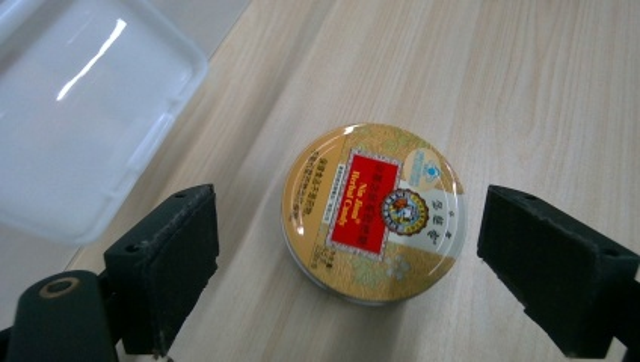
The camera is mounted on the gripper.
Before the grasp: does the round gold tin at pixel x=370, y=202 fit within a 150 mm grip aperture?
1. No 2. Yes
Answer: 2.
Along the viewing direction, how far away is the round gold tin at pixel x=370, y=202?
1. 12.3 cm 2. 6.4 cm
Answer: 1.
